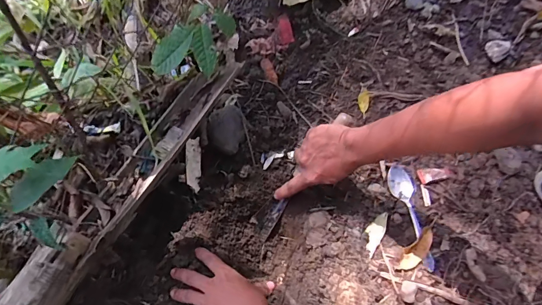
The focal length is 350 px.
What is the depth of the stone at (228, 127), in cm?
59.4
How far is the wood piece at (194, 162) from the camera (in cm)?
56.4
